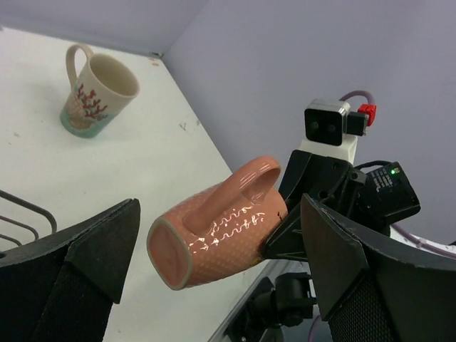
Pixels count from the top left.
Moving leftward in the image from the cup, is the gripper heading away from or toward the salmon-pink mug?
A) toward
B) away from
B
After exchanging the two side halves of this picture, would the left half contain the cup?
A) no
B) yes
A
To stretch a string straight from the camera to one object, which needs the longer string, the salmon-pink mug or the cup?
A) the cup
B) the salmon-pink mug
A
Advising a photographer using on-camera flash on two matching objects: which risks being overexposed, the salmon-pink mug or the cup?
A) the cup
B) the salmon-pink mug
B
